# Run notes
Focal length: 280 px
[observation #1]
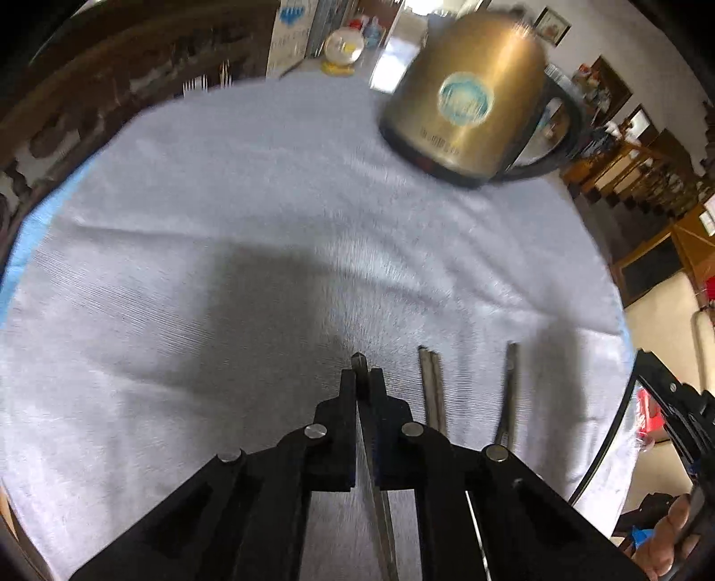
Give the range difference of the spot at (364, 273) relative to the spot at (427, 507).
~0.142 m.
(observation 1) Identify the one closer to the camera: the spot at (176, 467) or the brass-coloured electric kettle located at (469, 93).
The spot at (176, 467).
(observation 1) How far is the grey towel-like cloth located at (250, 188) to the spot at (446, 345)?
~0.193 m.
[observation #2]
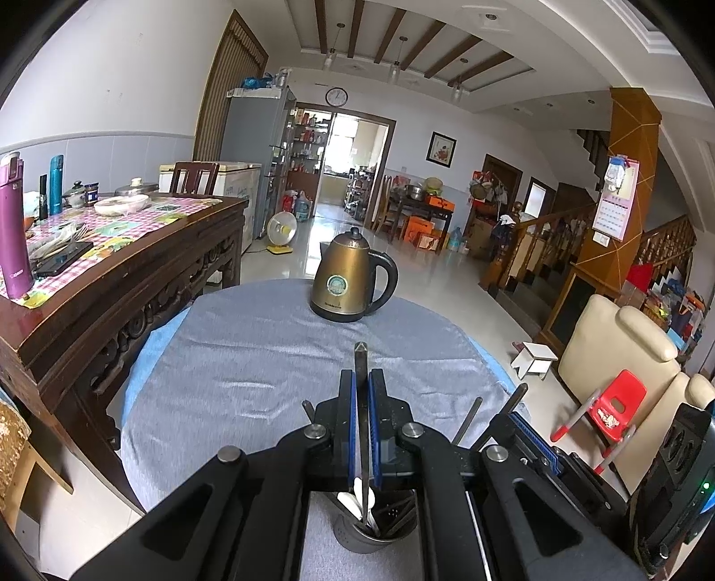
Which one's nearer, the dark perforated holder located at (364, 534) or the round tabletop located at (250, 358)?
The dark perforated holder.
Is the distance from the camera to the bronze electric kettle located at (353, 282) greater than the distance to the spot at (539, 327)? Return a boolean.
False
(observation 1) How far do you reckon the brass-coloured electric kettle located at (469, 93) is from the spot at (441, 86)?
~0.029 m.
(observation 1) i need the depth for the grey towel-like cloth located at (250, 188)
~0.193 m.
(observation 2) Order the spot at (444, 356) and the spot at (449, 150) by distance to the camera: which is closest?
The spot at (444, 356).
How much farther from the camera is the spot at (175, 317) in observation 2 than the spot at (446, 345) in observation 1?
0.364 m.
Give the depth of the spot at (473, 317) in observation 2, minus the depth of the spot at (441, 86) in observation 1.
2.234 m.
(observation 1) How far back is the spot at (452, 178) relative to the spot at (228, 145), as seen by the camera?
~0.070 m.
